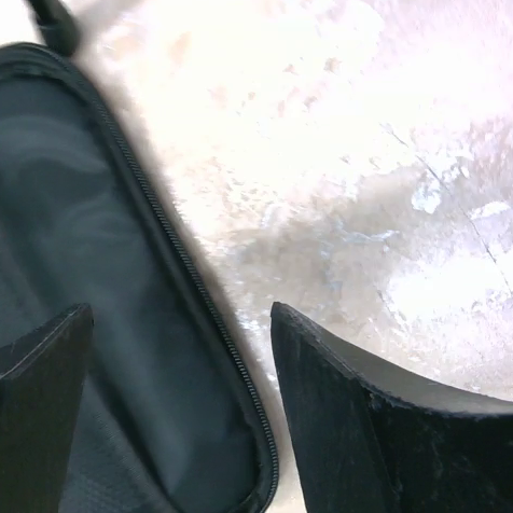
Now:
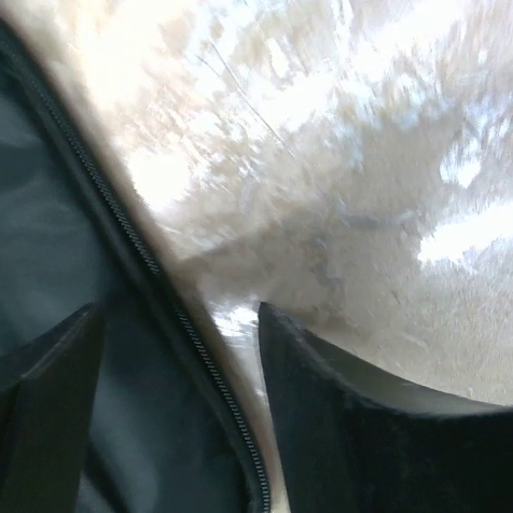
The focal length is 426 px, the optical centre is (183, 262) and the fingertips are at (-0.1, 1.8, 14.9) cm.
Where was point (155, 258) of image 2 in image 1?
[193, 264]
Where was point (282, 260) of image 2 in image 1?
[294, 267]
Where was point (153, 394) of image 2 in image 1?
[186, 376]
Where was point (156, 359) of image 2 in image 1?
[190, 346]
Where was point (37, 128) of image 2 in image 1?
[106, 158]
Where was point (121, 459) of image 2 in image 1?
[156, 432]
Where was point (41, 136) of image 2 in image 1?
[109, 164]
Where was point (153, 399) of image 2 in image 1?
[186, 380]
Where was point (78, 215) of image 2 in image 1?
[133, 226]
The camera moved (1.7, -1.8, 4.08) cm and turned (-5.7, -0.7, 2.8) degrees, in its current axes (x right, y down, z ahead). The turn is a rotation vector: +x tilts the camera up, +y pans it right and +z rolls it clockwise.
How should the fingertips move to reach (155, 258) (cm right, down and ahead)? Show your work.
Same point in image 1: (193, 264)
Lens distortion: small
Corrected for the turn = (193, 264) rotated by (5.7, 0.7, -2.8) degrees = (197, 221)
Parallax in x = 197 − 155 = 42 px
Pixels from centre = 197 − 183 = 14 px
Depth = (focal length × move right − pixels from centre × move ahead) ÷ parallax = (426 × 1.7 − 14 × 4.08) ÷ 42 = (724.2 − 57.12) ÷ 42 = 667.08 ÷ 42 = 15.9 cm
Right of the camera = (x − centre x) × depth ÷ focal length = (155 − 183) × 15.9 ÷ 426 = -1.0 cm
Down from the camera = (y − centre y) × depth ÷ focal length = (258 − 262) × 15.9 ÷ 426 = -0.1 cm
Offset = (right, down, depth) − fingertips = (-1.0, -0.1, 15.9) − (-0.1, 1.8, 14.9) = (-0.9, -1.9, 1.0) cm
Between the fingers? no
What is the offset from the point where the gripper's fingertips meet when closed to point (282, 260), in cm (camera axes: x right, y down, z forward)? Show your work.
Same point in image 1: (294, 267)
Lens distortion: small
Corrected for the turn = (294, 267) rotated by (5.7, 0.7, -2.8) degrees = (299, 219)
Parallax in y = 219 − 260 = -41 px
Pixels from centre = 219 − 262 = -43 px
Depth = (focal length × move down − pixels from centre × move ahead) ÷ parallax = (426 × (-1.8) − (-43) × 4.08) ÷ (-41) = (-766.8 − (-175.44)) ÷ (-41) = -591.36 ÷ (-41) = 14.4 cm
Right of the camera = (x − centre x) × depth ÷ focal length = (282 − 183) × 14.4 ÷ 426 = 3.3 cm
Down from the camera = (y − centre y) × depth ÷ focal length = (260 − 262) × 14.4 ÷ 426 = -0.1 cm
Offset = (right, down, depth) − fingertips = (3.3, -0.1, 14.4) − (-0.1, 1.8, 14.9) = (3.4, -1.9, -0.5) cm
Between the fingers? maybe
